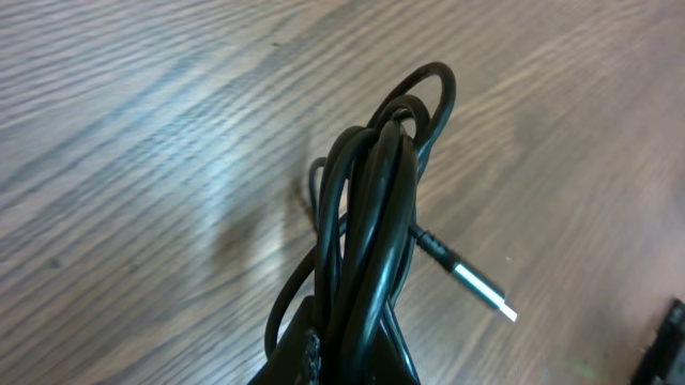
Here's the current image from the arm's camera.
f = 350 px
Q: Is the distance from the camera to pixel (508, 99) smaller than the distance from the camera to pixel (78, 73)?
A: No.
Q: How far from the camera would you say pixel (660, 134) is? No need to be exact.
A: 46 centimetres.
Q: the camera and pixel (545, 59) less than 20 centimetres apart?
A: No.
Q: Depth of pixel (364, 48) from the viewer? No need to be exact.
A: 26 centimetres.
